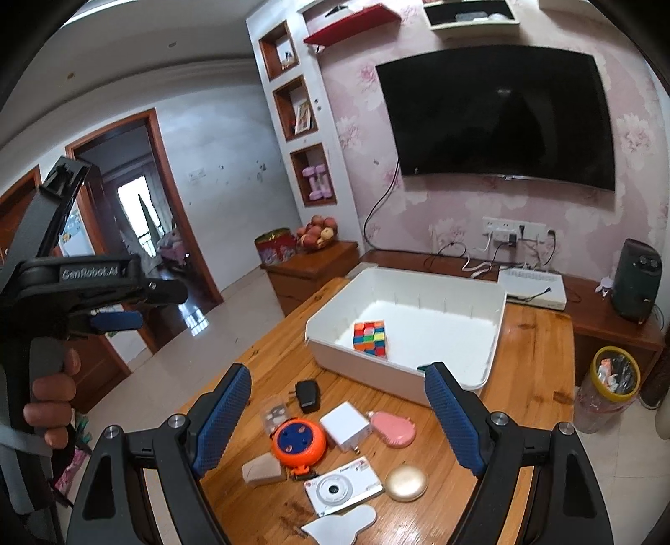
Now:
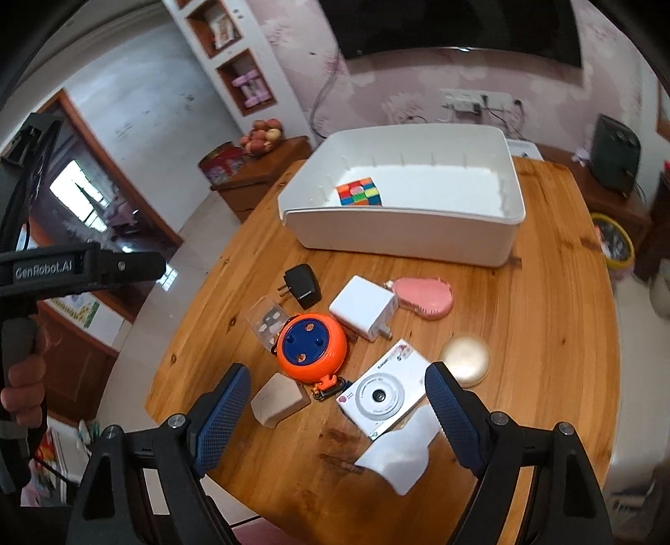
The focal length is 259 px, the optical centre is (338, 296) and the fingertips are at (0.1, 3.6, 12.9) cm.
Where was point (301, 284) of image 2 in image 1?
[306, 395]
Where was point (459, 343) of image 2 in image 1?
[406, 469]
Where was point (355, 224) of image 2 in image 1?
[356, 364]
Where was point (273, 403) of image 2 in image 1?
[259, 471]
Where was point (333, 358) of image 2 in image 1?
[312, 455]
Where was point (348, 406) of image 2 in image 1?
[310, 490]
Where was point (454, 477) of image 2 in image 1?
out of view
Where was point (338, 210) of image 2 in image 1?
[345, 351]
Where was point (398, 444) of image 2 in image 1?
[336, 525]
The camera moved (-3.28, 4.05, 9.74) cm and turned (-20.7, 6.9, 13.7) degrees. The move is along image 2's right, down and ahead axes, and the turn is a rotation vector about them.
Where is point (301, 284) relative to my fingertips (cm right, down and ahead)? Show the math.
Same point in image 1: (306, 395)
Lens distortion: too large to triangulate
Estimated depth ≈ 31.8 cm
Right of the camera = (x − centre x) × depth / focal length = (301 − 338) × 31.8 / 259 = -4.5 cm
Down from the camera = (y − centre y) × depth / focal length = (284 − 296) × 31.8 / 259 = -1.5 cm
Offset = (right, down, depth) − fingertips = (-4.5, -1.5, 31.8) − (0.1, 3.6, 12.9) = (-4.6, -5.1, 18.9) cm
Between the fingers? no
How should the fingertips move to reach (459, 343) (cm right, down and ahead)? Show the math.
Same point in image 1: (406, 469)
Lens distortion: too large to triangulate
Estimated depth ≈ 22.4 cm
Right of the camera ≈ 11.5 cm
Down from the camera ≈ 4.4 cm
Offset = (right, down, depth) − fingertips = (11.5, 4.4, 22.4) − (0.1, 3.6, 12.9) = (11.4, 0.8, 9.5) cm
Between the fingers? no
